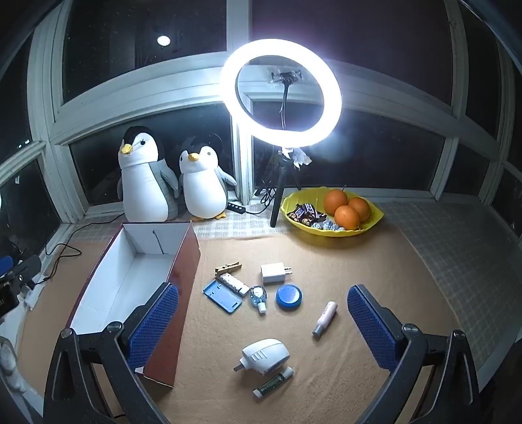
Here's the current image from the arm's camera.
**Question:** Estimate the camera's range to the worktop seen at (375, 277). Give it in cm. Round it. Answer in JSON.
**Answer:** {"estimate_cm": 40}

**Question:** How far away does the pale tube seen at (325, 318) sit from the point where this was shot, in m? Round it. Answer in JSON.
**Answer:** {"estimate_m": 0.32}

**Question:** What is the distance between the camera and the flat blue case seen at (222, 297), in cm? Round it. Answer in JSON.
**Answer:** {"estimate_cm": 37}

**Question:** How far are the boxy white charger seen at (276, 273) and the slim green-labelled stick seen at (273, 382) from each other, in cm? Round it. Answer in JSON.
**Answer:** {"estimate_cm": 21}

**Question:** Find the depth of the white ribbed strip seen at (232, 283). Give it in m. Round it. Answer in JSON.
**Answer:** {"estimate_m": 0.39}

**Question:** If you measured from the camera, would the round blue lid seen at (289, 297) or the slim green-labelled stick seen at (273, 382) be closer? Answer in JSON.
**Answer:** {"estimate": "slim green-labelled stick"}

